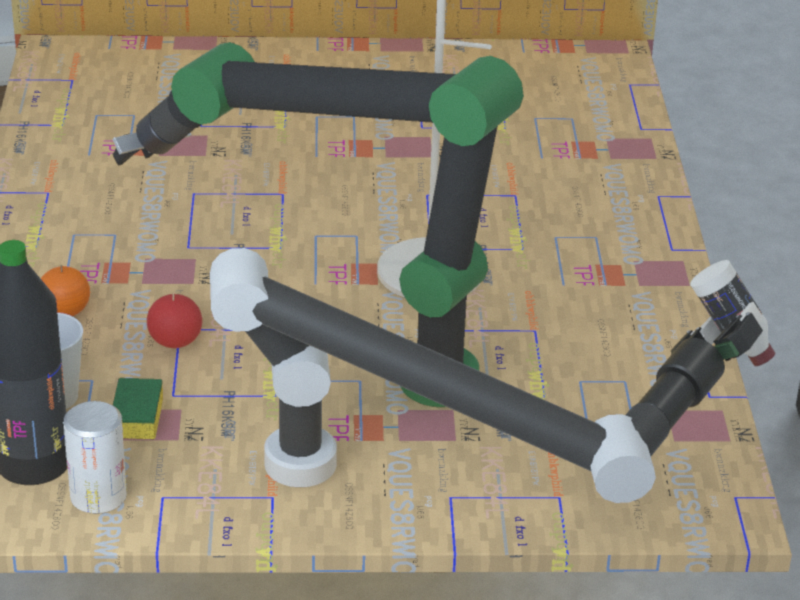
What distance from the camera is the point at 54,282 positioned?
265.4cm

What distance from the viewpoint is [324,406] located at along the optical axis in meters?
2.548

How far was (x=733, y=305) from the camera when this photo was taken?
7.713 feet

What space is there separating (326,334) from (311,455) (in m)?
0.223

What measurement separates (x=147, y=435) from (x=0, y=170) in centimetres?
69.0

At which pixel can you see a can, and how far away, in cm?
(95, 457), 231.5 cm

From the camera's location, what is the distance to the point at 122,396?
250.3cm

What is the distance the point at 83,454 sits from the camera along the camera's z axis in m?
2.313

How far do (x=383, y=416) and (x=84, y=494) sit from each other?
401 mm

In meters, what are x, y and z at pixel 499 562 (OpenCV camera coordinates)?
(0.115, 0.304, 2.336)

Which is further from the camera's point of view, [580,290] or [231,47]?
[580,290]

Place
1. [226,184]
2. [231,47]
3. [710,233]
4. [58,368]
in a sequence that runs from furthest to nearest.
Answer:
[710,233] > [226,184] > [231,47] > [58,368]

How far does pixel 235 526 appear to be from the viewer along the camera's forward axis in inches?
92.77

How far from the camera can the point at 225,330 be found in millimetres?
2677

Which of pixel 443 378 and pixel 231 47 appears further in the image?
pixel 231 47

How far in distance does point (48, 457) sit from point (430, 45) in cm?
123.3

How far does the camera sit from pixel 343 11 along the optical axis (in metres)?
3.345

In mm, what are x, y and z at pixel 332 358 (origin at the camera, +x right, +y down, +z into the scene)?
(-88, 76, 2632)
